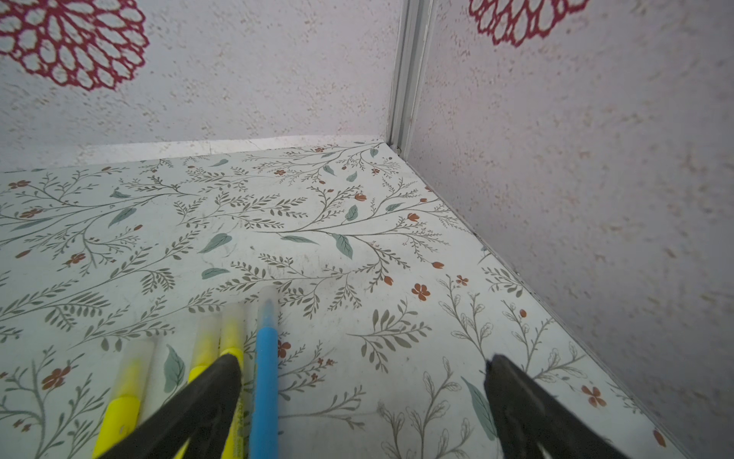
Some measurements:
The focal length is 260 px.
In the wrist cam view, is the blue plastic pen at pixel (263,432) up or down from where the gripper points, and by how much? -> down 7.5 centimeters
Give the sideways, vertical and forward/back distances from the fingertips to the yellow pen at pixel (126,396). -> left 14.3 centimeters; down 6.6 centimeters; forward 3.1 centimeters
Relative to where the hand is now, is the whitish translucent pen cap at pixel (268,310) left or right? -> left
left or right to line up w/ the blue plastic pen at pixel (263,432)? -> left
